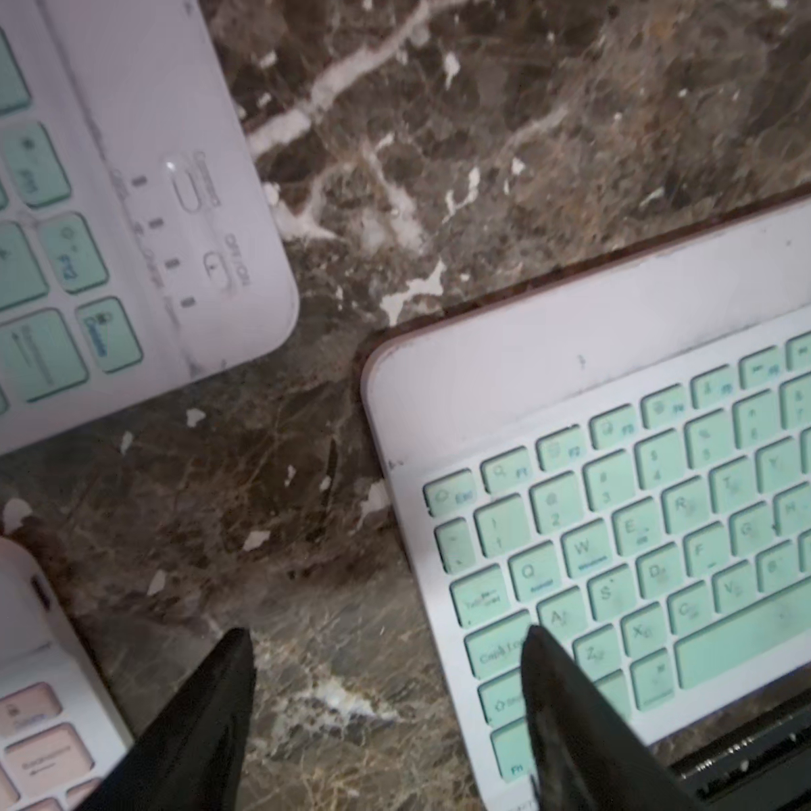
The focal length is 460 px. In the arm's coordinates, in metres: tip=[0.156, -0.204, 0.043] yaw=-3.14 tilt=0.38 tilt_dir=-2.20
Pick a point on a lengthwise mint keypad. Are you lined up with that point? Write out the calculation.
Lengthwise mint keypad: pixel (734, 502)
Going straight down, the gripper lands at: (357, 569)
Error right in the picture ≈ 0.121 m
Error up in the picture ≈ 0.009 m
Picture right, in the arm's axes = (cos(yaw), sin(yaw)) = (cos(-3.14), sin(-3.14)) = (-1.000, -0.002)
Picture up, in the arm's axes = (-sin(yaw), cos(yaw)) = (0.002, -1.000)
Move = error right × picture right + error up × picture up = 0.121 × (-1.000, -0.002) + 0.009 × (0.002, -1.000) = (-0.121, -0.009) m
Target = tip + move = (0.156, -0.204) + (-0.121, -0.009) = (0.035, -0.213) m
Distance to move = √((-0.121)² + (-0.009)²) = 0.121 m
Lined up (within 0.02 m)? 0.121 ≥ 0.02, so no
